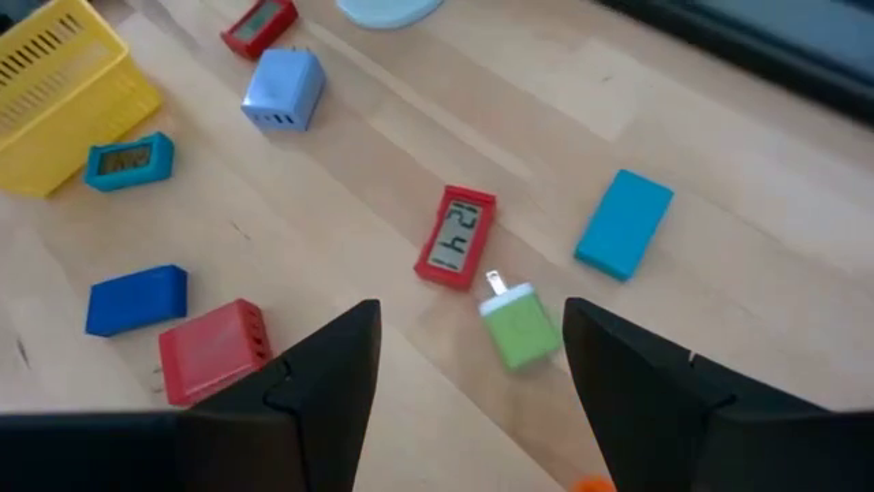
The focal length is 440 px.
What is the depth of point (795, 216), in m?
0.26
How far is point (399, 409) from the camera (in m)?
0.26
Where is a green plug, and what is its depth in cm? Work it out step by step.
Pixel: (511, 312)
Opposite edges: (489, 327), (540, 302)
Span in pixels = √((540 − 489)² + (327 − 302)²) = 57 px
Actual span ≈ 3.0 cm
Distance from the camera = focal length × actual span / span in pixels = 440 × 3.0 / 57 = 23.2 cm
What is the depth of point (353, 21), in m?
0.38
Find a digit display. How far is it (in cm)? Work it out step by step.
Pixel: (451, 250)
Opposite edges: (443, 269), (465, 203)
Span in pixels = √((465 − 443)² + (269 − 203)²) = 70 px
Actual span ≈ 4.5 cm
Distance from the camera = focal length × actual span / span in pixels = 440 × 4.5 / 70 = 28.3 cm
